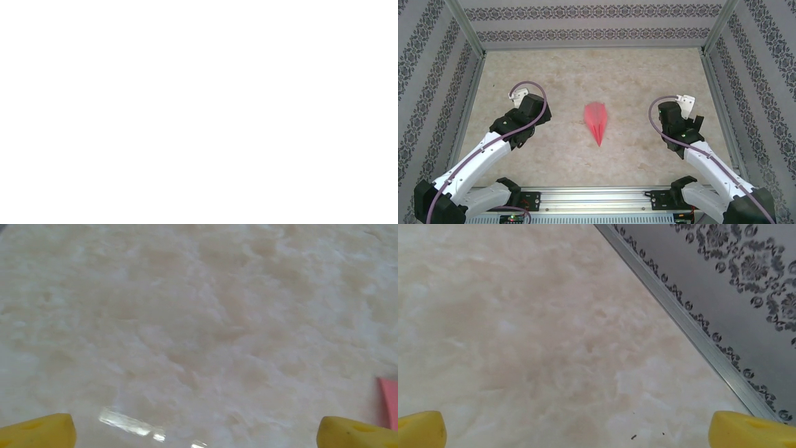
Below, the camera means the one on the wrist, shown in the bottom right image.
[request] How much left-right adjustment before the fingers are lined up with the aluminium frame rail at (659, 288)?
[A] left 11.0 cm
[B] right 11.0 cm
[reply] B
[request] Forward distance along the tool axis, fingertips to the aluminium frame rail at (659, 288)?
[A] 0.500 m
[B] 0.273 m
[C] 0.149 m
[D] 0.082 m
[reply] B
